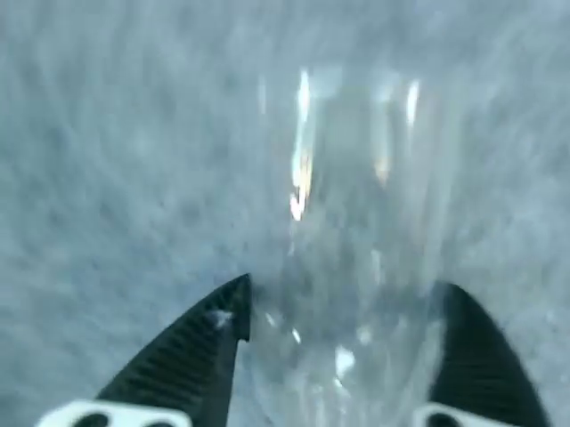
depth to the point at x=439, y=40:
9 centimetres
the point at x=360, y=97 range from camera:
9 centimetres
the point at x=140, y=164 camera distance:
10 centimetres
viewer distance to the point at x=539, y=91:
9 centimetres
